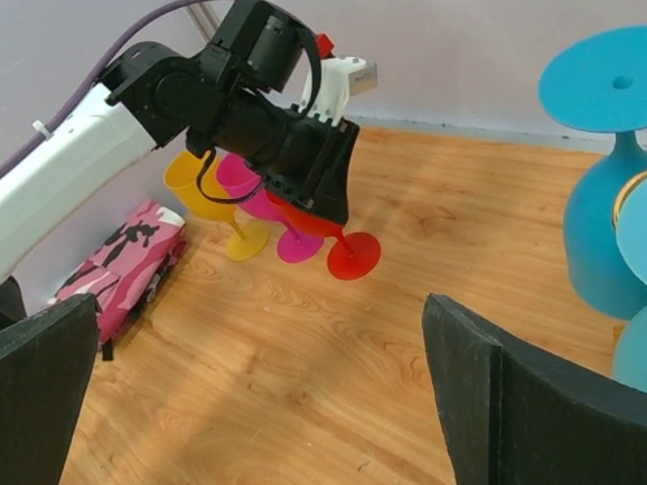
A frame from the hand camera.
> Roughly how far is point [294, 7] from point [177, 338] in the actual scene in inches?
20.4 inches.
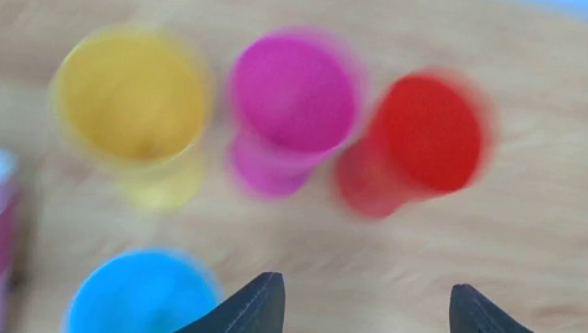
> Roughly how far is point [431, 118] from point [252, 269] in the actual scene in inches?
8.4 inches.
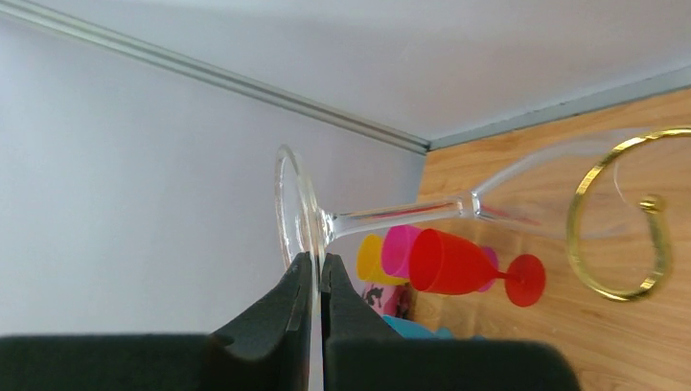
> Roughly how far is point [35, 277] from point [653, 347] in the actual scene in inches?
36.4 inches.
